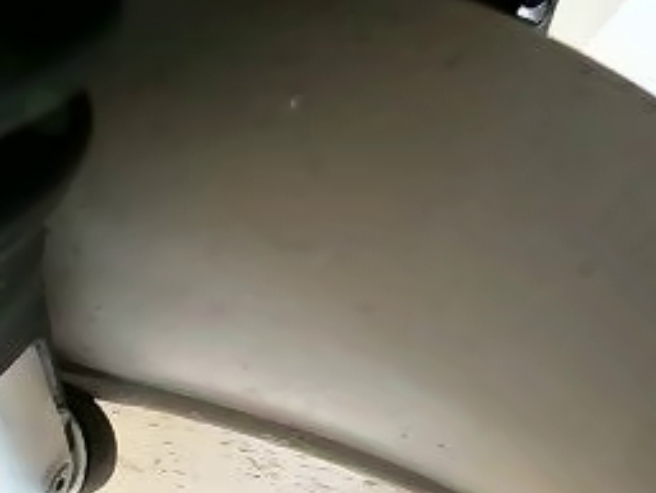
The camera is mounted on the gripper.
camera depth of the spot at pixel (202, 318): 9.2cm
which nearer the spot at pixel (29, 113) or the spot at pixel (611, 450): The spot at pixel (29, 113)
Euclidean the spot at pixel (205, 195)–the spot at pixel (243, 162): 0.5cm
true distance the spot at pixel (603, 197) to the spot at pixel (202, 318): 4.6cm
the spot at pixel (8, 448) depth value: 9.2cm
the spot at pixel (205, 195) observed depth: 8.7cm
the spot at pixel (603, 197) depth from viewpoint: 9.5cm
